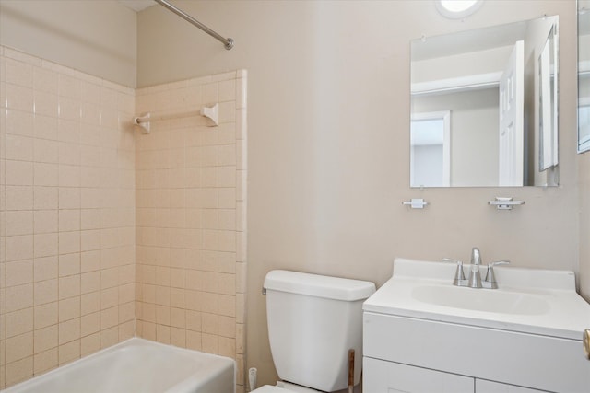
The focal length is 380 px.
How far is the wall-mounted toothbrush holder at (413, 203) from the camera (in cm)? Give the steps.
Endpoints: (402, 203), (428, 203)
Actual span: about 10.6 cm
Span in pixels = 428 - 402 = 26 px
Depth = focal length * actual span / span in pixels = 380 * 10.6 / 26 = 154.9 cm
